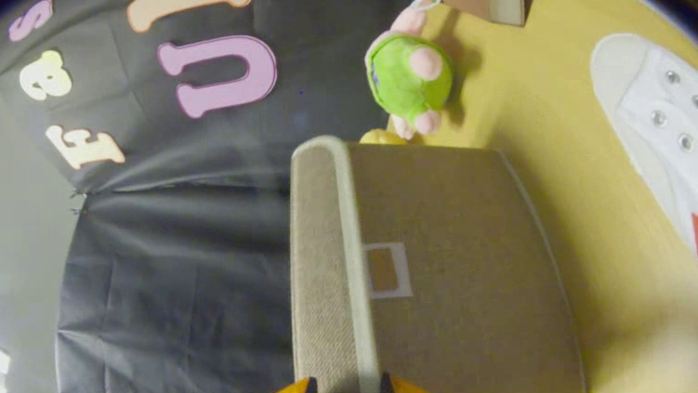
Input: Guess how far the box located at x=472, y=288 is from the lens. A rough figure will do.
Output: 17 cm
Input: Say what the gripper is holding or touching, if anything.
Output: The gripper's orange-and-black tips are on either side of the fabric box's pale edge and seem to be gripping it.
Input: between the spot at x=337, y=198 and the spot at x=176, y=296 which is further from camera
Output: The spot at x=176, y=296
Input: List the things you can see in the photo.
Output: A brown fabric box, a green and pink plush toy, a white shoe, part of another brown box, and colourful letters on a black sheet, beside a yellow surface.
Input: camera to the yellow worktop located at x=545, y=102 distance pls
A rough figure will do.
Output: 22 cm
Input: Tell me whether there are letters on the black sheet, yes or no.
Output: Yes, there are colourful letters on the black sheet.
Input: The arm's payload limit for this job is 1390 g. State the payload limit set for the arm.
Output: 1390 g
